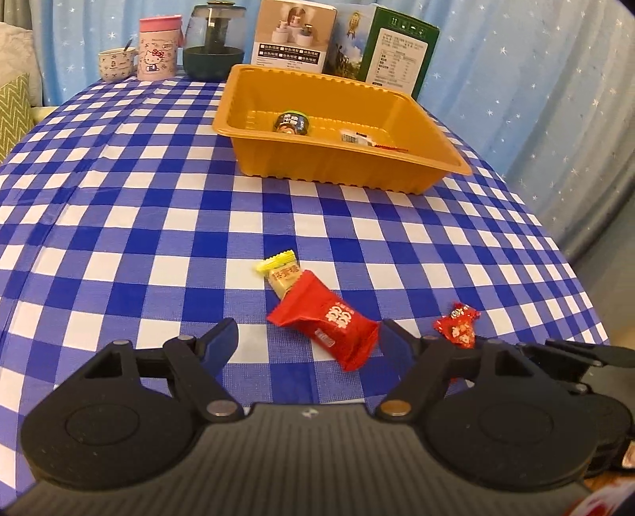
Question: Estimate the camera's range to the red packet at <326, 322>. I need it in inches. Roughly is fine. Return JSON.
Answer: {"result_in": 7}

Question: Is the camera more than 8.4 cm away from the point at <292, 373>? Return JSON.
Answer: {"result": true}

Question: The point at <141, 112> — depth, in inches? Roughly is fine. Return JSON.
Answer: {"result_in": 14}

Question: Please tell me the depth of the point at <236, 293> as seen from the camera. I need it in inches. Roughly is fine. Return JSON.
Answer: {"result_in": 8}

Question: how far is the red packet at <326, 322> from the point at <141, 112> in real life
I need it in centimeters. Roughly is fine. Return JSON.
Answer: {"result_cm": 40}

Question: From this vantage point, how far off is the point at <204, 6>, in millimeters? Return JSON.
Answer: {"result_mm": 386}

